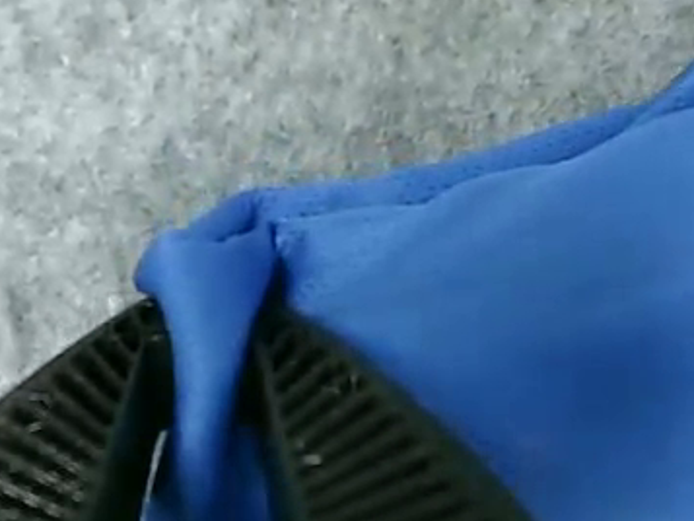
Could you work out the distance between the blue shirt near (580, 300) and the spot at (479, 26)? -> 1.6 inches.
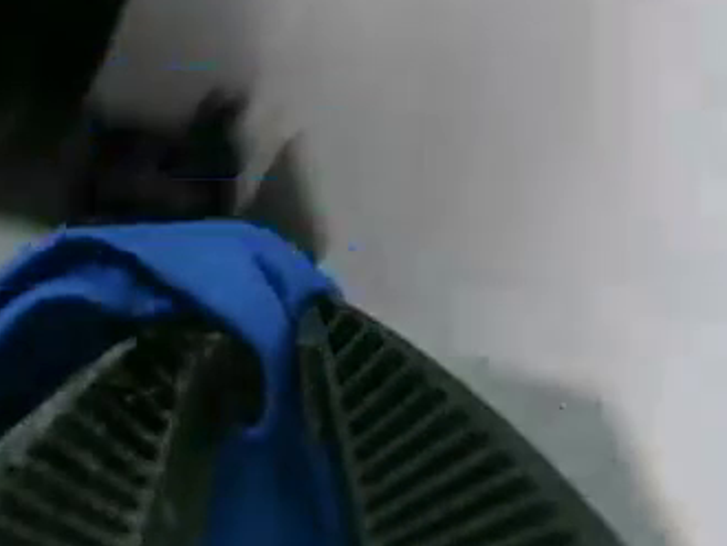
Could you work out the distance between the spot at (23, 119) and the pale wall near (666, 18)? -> 54.5 inches.
